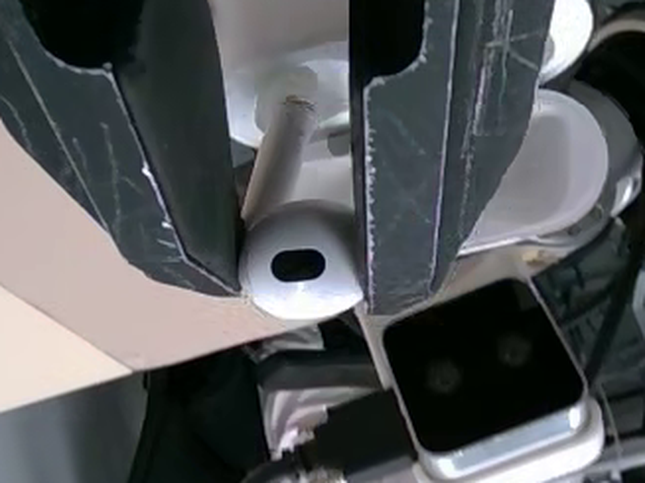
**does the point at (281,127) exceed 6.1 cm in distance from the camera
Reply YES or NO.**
YES.

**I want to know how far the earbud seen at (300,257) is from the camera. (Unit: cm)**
Approximately 9.9 cm.

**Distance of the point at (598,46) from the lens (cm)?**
Approximately 31.7 cm.

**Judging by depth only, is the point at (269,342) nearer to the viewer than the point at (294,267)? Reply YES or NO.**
NO.

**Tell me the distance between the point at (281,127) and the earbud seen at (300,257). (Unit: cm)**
Approximately 4.9 cm.

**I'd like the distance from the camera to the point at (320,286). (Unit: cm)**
Approximately 9.8 cm.

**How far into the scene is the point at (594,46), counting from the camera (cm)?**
Approximately 31.9 cm.

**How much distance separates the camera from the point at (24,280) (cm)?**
Approximately 55.2 cm.

